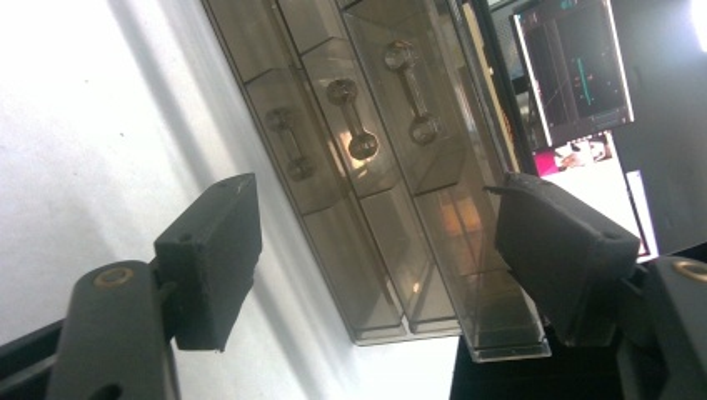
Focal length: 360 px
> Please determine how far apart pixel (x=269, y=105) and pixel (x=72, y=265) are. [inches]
~4.2 inches
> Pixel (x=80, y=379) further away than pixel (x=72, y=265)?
no
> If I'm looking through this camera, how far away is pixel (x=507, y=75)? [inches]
~47.5 inches
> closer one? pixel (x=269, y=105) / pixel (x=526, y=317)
pixel (x=526, y=317)
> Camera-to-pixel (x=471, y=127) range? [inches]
~5.8 inches
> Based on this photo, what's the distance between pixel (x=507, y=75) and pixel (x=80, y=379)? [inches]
~53.4 inches
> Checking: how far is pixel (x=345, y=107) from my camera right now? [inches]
~6.4 inches
